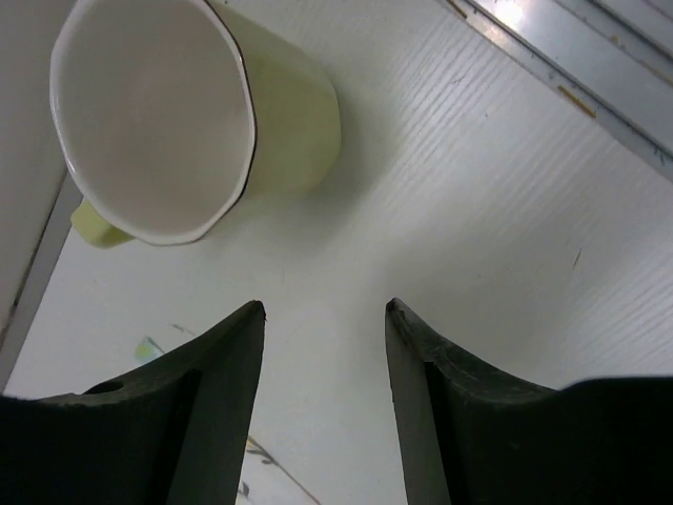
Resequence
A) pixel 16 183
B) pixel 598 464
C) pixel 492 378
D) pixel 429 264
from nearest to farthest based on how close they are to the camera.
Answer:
pixel 598 464
pixel 492 378
pixel 429 264
pixel 16 183

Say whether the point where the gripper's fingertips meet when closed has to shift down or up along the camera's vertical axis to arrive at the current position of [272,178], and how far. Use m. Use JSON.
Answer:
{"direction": "up", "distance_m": 0.046}

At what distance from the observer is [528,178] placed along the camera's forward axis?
204mm

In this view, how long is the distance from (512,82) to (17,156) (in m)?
0.32

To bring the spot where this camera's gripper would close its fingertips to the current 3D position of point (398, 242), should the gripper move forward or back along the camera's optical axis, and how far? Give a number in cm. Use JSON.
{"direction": "forward", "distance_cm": 8.5}

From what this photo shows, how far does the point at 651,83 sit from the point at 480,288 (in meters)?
0.12

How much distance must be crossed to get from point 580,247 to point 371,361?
13.2 centimetres

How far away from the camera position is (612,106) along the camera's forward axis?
188 millimetres

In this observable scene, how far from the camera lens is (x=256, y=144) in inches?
4.71

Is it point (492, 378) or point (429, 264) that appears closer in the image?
point (492, 378)

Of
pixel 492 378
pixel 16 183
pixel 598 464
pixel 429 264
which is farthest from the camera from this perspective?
pixel 16 183

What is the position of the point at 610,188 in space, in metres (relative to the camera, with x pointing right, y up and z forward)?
(0.128, 0.031, 0.194)

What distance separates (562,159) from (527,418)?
7.45 inches

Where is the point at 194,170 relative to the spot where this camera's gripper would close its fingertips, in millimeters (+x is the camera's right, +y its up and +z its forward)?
(-51, 52, 12)

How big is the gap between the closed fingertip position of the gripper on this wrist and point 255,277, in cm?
13.1

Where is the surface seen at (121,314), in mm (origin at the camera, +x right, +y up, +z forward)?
(-168, -45, 319)

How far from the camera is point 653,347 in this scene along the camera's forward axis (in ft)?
0.67

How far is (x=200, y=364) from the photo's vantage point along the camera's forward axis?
3.47 inches

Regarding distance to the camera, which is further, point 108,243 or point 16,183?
point 16,183

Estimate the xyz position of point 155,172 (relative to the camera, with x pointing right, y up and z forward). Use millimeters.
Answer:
(-70, 32, 157)

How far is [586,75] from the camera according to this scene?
0.19 meters

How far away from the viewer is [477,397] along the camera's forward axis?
2.49 inches

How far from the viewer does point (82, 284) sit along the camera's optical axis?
32.7cm

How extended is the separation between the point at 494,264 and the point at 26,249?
367 millimetres

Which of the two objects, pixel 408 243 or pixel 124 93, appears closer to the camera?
pixel 124 93

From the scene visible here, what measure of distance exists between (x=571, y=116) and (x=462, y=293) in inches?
4.00

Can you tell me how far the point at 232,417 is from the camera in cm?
10.4
